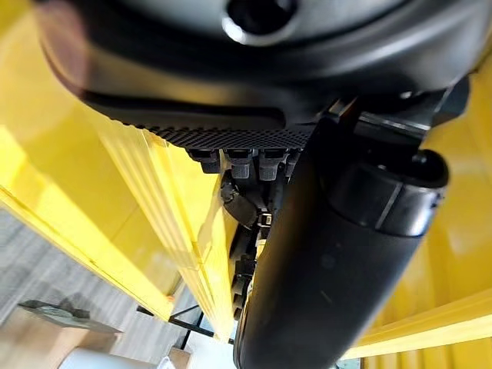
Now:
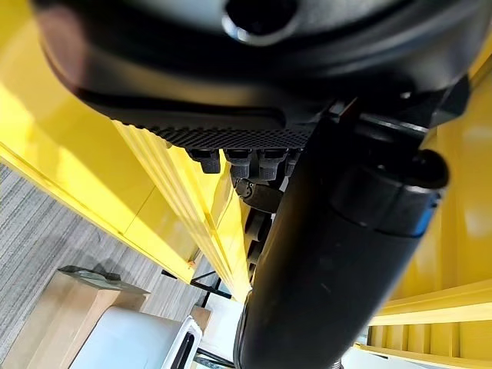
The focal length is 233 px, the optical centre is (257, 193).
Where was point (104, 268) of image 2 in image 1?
[72, 304]
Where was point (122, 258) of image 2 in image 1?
[93, 292]
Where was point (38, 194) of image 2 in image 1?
[4, 218]
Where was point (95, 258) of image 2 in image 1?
[62, 292]
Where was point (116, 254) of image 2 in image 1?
[87, 288]
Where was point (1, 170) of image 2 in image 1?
out of view
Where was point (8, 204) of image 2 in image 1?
out of view
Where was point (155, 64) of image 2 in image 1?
on the gripper
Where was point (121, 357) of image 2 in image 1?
out of view
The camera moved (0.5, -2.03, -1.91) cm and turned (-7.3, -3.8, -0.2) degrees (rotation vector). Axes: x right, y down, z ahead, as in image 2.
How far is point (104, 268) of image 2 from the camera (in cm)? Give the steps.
Match in image 1: (72, 304)
Lens distortion: small
Corrected for the turn = (72, 304) rotated by (7.3, 3.8, 0.2) degrees = (104, 265)
Disparity in y = 265 − 268 = -3 px, too small to triangulate
Estimated depth ≈ 107.8 cm
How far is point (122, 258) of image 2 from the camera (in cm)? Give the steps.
Match in image 1: (93, 292)
Lens distortion: small
Corrected for the turn = (93, 292) rotated by (7.3, 3.8, 0.2) degrees = (121, 255)
Disparity in y = 255 − 258 = -3 px, too small to triangulate
Estimated depth ≈ 118.3 cm
